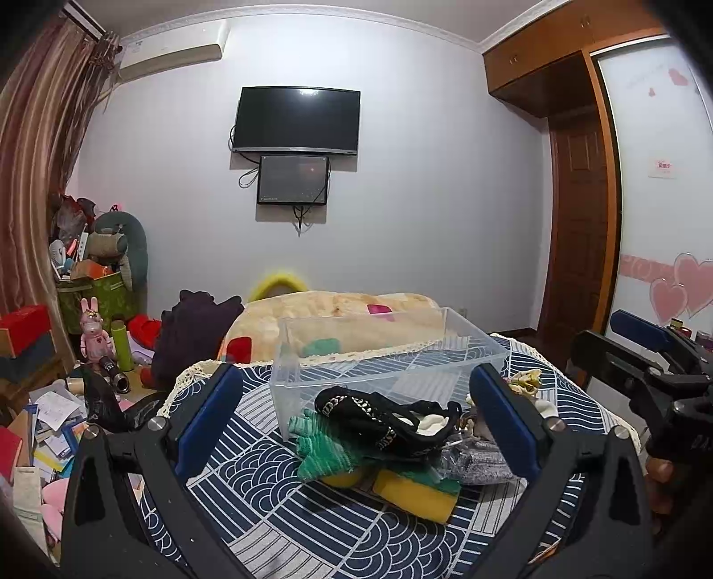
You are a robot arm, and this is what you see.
What distance is the surface at <319, 334> from the camera at? (in mm)
=> 384 millimetres
Is there a blue patterned cloth in view?
=> yes
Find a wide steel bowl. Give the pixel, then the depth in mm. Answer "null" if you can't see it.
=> null
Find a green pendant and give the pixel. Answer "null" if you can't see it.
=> null
At which pixel can you see a yellow sponge, and how far away, in mm? Answer "null" if you can't see it.
=> <415, 490>, 156 millimetres
I need to know: is the surface at <514, 219> over 3000 millimetres from the camera?
=> no
At which pixel can you see the wooden door, and how far away, in mm? Answer "null" if you can't see it.
=> <579, 223>, 1613 millimetres
